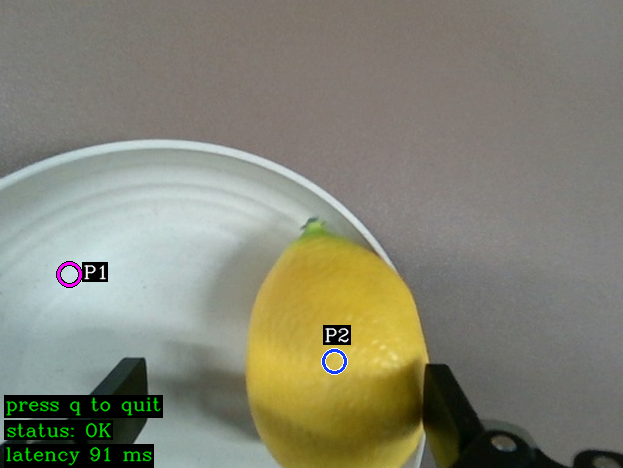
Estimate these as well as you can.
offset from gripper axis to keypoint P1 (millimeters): 75 to the left and 39 up
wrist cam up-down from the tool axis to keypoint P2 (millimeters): 21 up
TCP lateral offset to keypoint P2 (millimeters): 16 to the right
